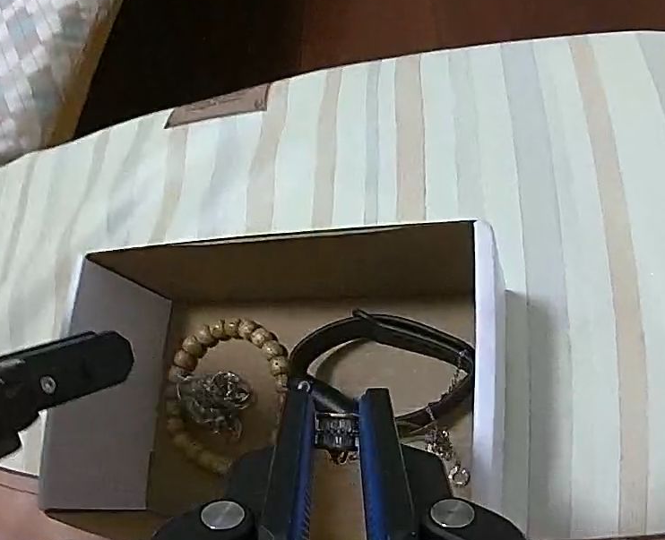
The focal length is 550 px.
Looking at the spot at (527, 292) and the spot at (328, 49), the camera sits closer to the spot at (527, 292).
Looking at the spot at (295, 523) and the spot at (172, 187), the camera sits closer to the spot at (295, 523).
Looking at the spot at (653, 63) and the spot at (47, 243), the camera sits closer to the spot at (653, 63).
